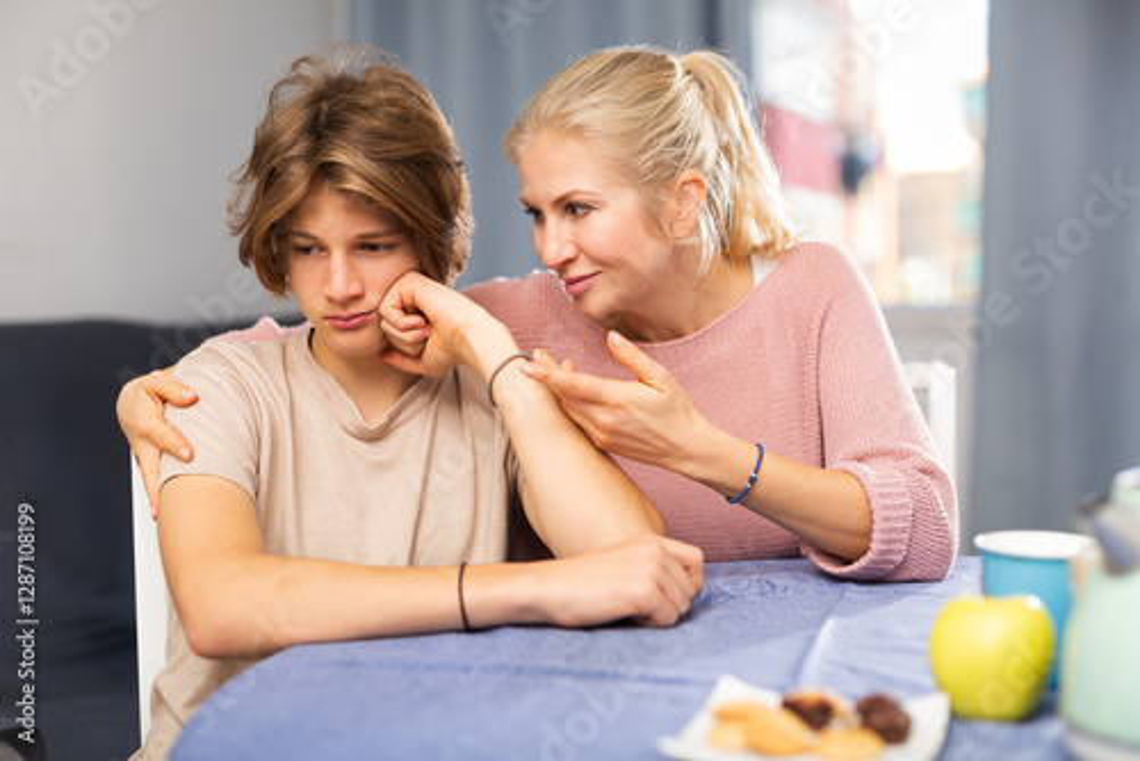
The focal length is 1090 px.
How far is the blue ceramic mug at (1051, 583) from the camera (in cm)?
85.7
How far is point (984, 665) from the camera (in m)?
0.760
